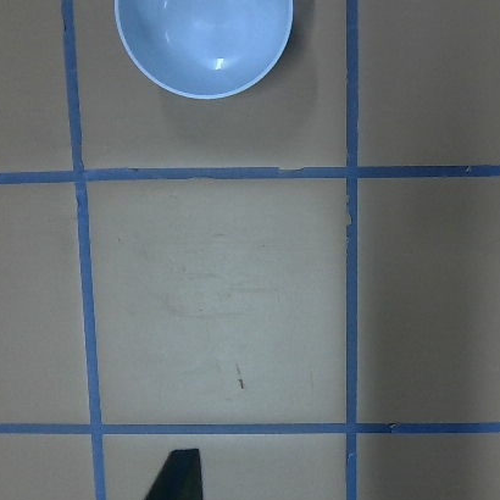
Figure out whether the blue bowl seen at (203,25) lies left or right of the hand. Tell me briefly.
Left for the blue bowl.
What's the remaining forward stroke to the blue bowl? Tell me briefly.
13.4 in along the approach axis.
